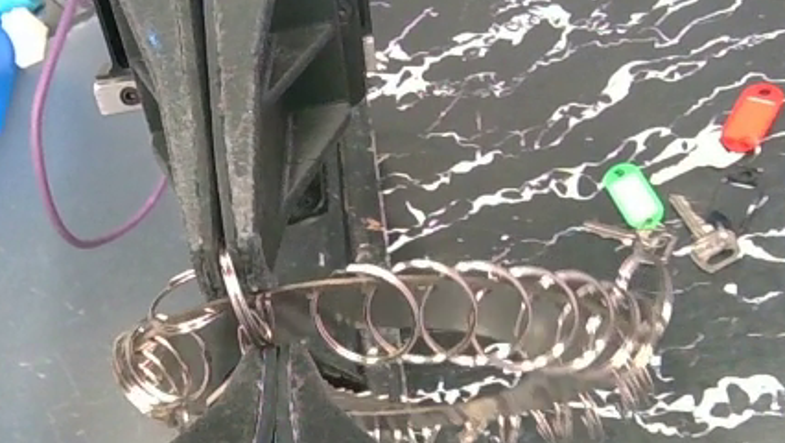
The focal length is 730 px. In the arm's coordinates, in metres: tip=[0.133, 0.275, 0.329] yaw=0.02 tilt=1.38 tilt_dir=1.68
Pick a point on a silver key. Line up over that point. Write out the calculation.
Silver key: pixel (714, 246)
Going straight down, the gripper lands at: (279, 358)
Error right in the image: about 0.125 m
Error up in the image: about 0.150 m
Image right, in the arm's axes = (cos(yaw), sin(yaw)) = (cos(0.02), sin(0.02)) = (1.000, 0.020)
Image up, in the arm's axes = (-sin(yaw), cos(yaw)) = (-0.020, 1.000)
Move = error right * image right + error up * image up = 0.125 * (1.000, 0.020) + 0.150 * (-0.020, 1.000) = (0.122, 0.152) m
Target = tip + move = (0.133, 0.275) + (0.122, 0.152) = (0.255, 0.427) m
Distance to move = sqrt(0.122^2 + 0.152^2) = 0.195 m
Lined up to begin with (within 0.02 m)? 0.195 >= 0.02, so no
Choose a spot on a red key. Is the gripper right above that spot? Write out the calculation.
Red key: pixel (758, 106)
Going straight down, the gripper lands at: (279, 358)
Error right in the image: about 0.170 m
Error up in the image: about 0.232 m
Image right, in the arm's axes = (cos(yaw), sin(yaw)) = (cos(0.02), sin(0.02)) = (1.000, 0.020)
Image up, in the arm's axes = (-sin(yaw), cos(yaw)) = (-0.020, 1.000)
Move = error right * image right + error up * image up = 0.170 * (1.000, 0.020) + 0.232 * (-0.020, 1.000) = (0.165, 0.235) m
Target = tip + move = (0.133, 0.275) + (0.165, 0.235) = (0.298, 0.510) m
Distance to move = sqrt(0.165^2 + 0.235^2) = 0.287 m
Lined up (within 0.02 m)? 0.287 >= 0.02, so no
